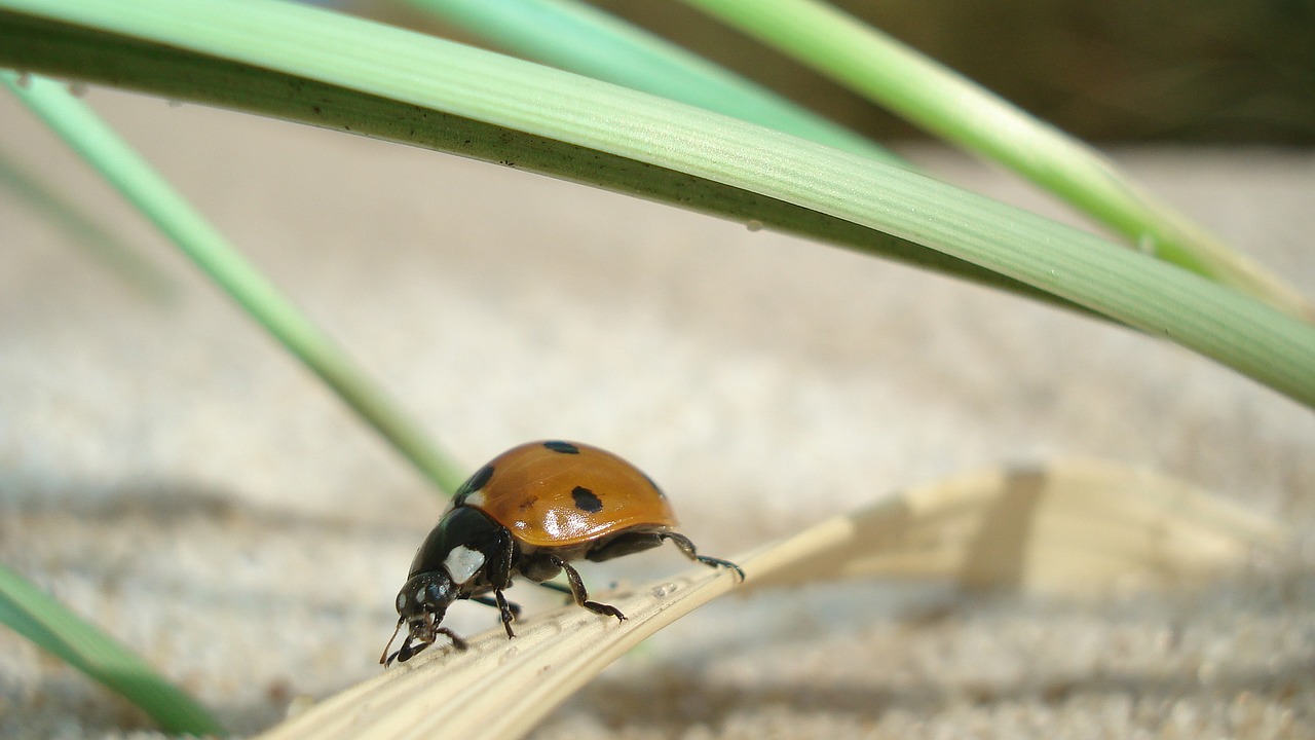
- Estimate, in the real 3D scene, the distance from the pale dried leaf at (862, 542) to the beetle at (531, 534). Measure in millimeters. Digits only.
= 8
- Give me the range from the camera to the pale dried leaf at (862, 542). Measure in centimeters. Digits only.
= 2.7
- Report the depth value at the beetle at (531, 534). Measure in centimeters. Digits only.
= 2.5
